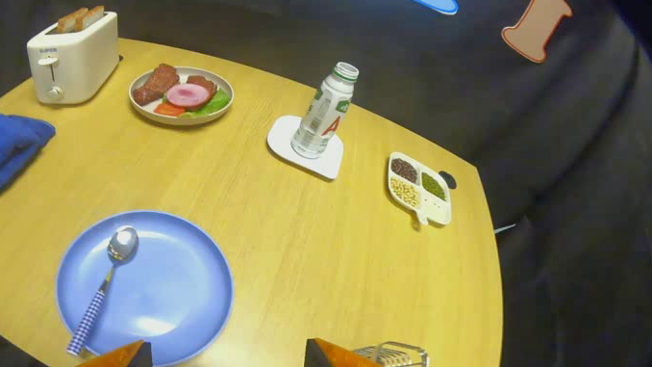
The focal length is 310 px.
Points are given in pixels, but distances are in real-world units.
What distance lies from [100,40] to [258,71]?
388 mm

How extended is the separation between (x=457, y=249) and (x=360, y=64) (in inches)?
19.56

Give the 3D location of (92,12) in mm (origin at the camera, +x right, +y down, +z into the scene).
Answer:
(-387, -402, 387)

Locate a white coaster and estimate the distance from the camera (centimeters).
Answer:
(326, 166), 56.3 centimeters

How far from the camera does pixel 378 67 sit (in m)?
0.69

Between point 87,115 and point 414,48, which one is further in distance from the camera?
point 414,48

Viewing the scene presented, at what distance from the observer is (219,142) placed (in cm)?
50.9

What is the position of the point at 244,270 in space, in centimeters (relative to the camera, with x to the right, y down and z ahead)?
(-9.9, 12.4, 37.0)

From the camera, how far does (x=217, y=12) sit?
0.63 metres

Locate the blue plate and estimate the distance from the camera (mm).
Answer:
[176, 300], 299 mm

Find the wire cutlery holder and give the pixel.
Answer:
(399, 360)

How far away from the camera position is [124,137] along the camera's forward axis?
436mm

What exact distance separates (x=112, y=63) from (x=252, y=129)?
36.1cm

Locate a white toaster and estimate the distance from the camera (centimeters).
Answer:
[74, 58], 36.2 centimeters

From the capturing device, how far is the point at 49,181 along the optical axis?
0.33 meters

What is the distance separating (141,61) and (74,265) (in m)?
0.60

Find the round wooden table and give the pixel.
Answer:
[313,252]

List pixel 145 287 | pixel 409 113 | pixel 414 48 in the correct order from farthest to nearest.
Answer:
pixel 409 113 → pixel 414 48 → pixel 145 287

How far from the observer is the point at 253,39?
68.1 cm

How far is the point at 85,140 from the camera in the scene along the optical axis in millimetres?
401

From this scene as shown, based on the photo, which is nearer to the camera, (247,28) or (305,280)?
(305,280)

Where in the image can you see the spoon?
[123,244]

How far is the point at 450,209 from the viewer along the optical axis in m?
0.61
